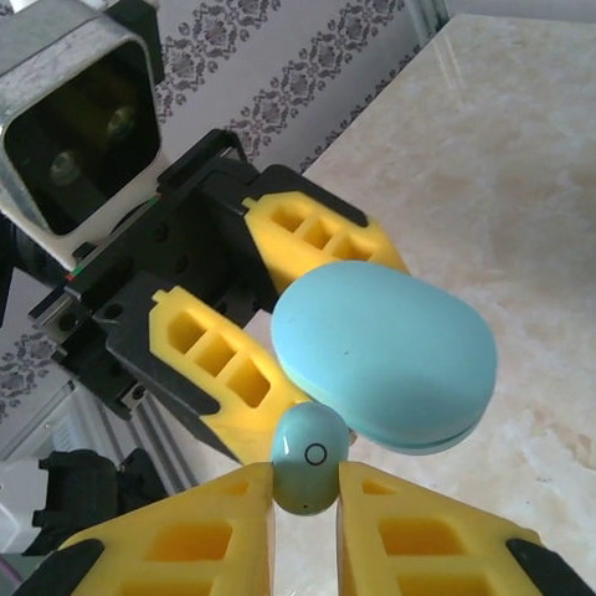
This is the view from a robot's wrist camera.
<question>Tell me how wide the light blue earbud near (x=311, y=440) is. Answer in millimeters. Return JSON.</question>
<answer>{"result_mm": 13}</answer>
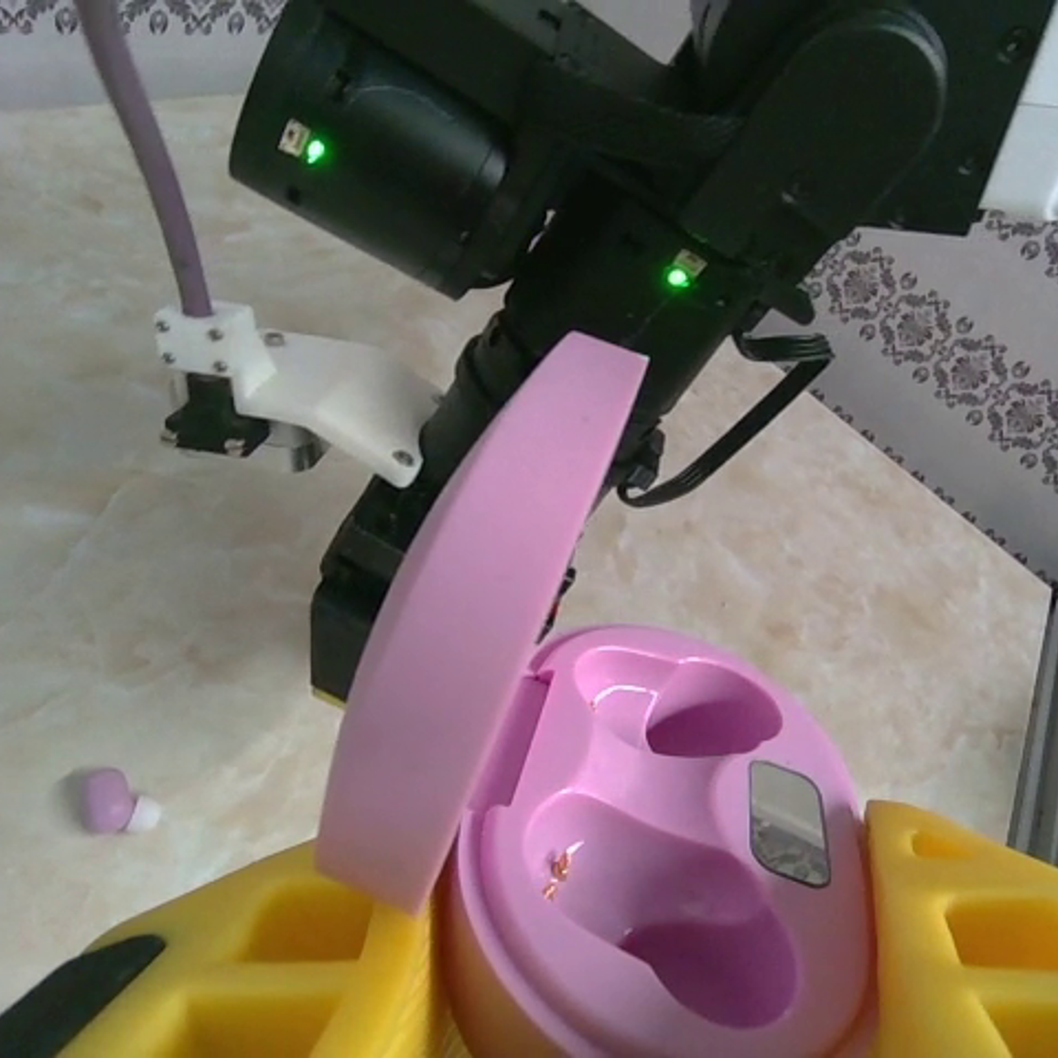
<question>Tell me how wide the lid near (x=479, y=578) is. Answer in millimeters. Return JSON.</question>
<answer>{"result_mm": 12}</answer>
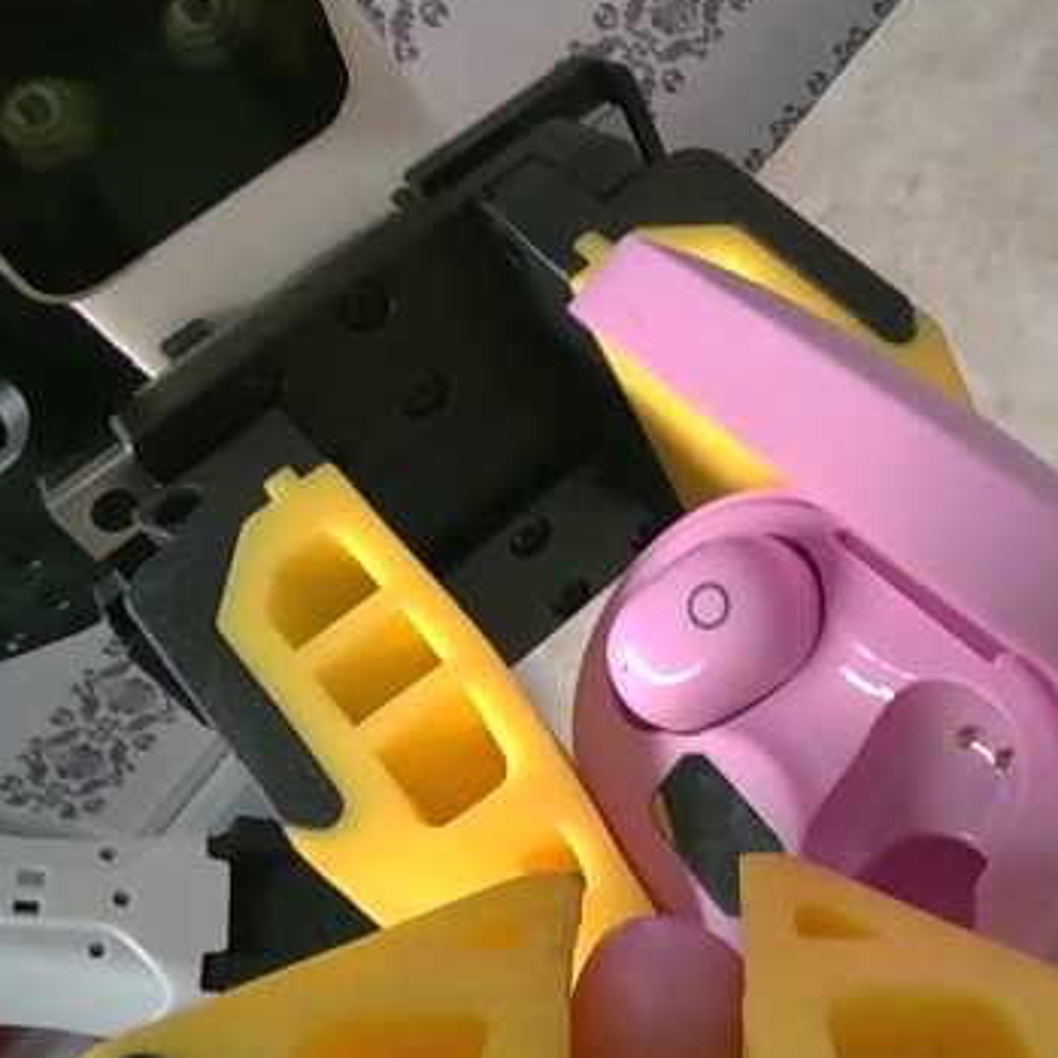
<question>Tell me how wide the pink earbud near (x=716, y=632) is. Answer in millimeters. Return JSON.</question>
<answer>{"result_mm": 14}</answer>
